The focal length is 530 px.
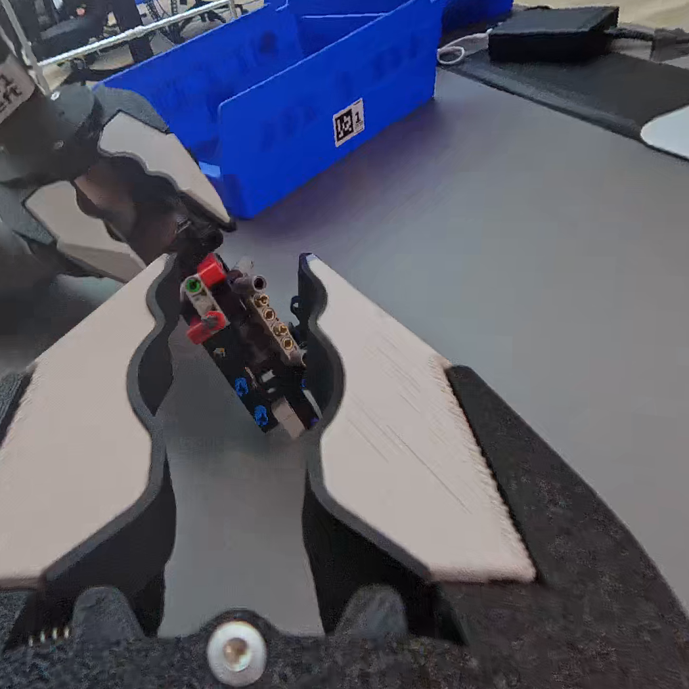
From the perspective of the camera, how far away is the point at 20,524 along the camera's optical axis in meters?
0.062

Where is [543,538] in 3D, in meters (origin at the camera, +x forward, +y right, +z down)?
(0.075, 0.024, 0.024)

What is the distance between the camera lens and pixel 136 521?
6.6cm

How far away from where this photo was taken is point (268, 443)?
27.1 centimetres

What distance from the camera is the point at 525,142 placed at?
45.9 centimetres

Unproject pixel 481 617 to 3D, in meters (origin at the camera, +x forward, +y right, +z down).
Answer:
(0.065, 0.014, 0.030)

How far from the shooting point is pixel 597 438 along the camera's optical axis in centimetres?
25.8

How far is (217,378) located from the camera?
12.08 inches

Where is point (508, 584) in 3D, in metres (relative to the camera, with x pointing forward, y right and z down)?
(0.069, 0.018, 0.028)

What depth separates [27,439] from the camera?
2.88 inches

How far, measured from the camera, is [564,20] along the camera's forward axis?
1.904ft

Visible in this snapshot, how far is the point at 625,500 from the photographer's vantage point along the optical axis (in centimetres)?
23.8
